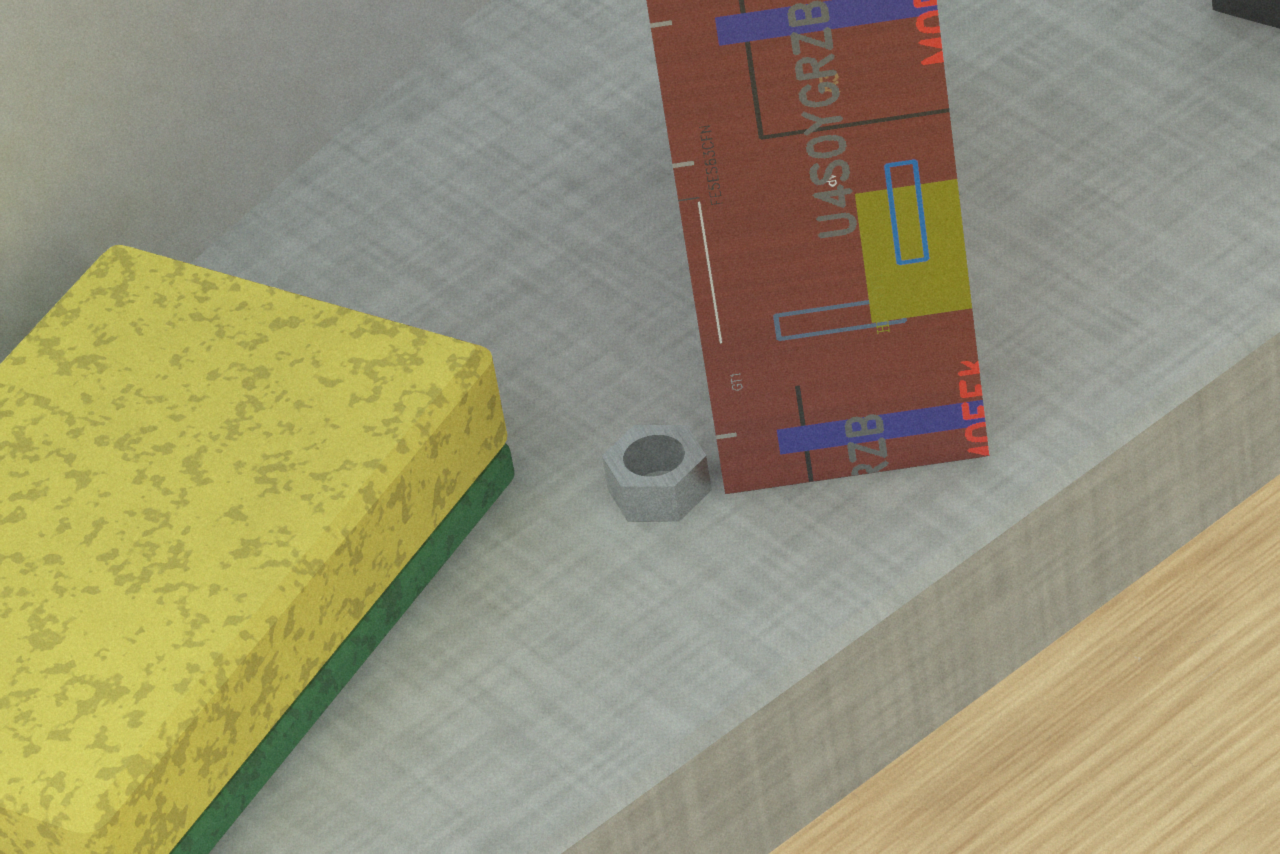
How far does the nut @ (651,457) sit from the spot at (1152,202)?
A. 387 mm B. 185 mm C. 88 mm D. 810 mm
C
Using depth, how far is the spot at (23,547) from the spot at (164,617)?
A. 26 mm B. 15 mm C. 8 mm D. 5 mm
A
Distance of the nut @ (651,457) from the lens?
A. 1583 mm B. 360 mm C. 3319 mm D. 755 mm
D
How far away from the viewer does the spot at (1057,328) sit?
A. 526 mm B. 768 mm
B
Give the range difference of the spot at (1256,591) relative to the spot at (1152,202).
A. 1245 mm B. 835 mm
A
